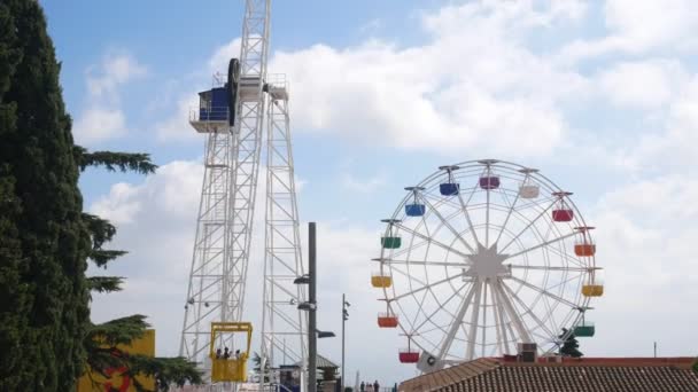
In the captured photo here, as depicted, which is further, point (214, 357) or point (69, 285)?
point (214, 357)

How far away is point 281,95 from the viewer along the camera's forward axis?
176 ft

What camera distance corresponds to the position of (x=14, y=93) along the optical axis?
2122 centimetres

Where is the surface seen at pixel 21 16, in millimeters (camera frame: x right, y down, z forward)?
(-6491, -3558, 21609)

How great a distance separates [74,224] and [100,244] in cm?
283

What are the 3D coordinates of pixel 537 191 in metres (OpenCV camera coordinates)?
(8.08, -0.17, 46.66)

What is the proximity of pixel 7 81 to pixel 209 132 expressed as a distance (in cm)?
3482

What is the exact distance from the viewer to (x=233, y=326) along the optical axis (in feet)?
124

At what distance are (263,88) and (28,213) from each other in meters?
32.7

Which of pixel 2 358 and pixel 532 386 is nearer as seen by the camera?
pixel 2 358

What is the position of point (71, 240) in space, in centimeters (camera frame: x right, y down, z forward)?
(-546, 87, 2150)

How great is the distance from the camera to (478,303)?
4591cm

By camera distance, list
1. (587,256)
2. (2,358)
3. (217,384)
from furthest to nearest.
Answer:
(587,256) > (217,384) > (2,358)

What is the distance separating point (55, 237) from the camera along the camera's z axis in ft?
69.1

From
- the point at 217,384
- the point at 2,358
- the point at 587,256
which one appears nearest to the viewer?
the point at 2,358

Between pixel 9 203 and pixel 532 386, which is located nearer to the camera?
pixel 9 203

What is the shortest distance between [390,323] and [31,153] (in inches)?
1075

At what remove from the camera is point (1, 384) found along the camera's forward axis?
63.8 ft

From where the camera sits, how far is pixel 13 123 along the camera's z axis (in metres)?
20.6

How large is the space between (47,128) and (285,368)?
3180cm

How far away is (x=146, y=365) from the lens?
78.3ft

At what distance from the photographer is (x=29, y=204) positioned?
68.0 ft

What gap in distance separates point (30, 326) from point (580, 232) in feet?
100.0
